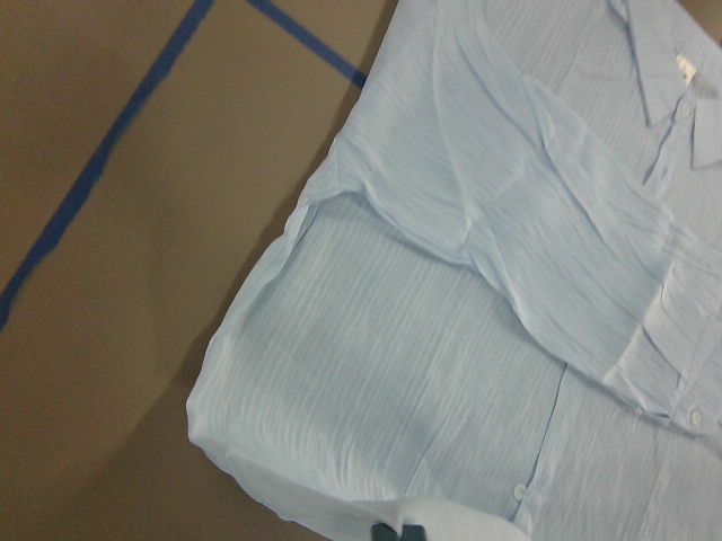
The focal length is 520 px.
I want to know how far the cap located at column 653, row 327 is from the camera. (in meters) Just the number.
not found
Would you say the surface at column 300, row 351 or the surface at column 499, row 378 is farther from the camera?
surface at column 499, row 378
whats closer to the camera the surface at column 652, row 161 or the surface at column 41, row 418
surface at column 41, row 418
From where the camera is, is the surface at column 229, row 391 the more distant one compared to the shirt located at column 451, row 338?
no
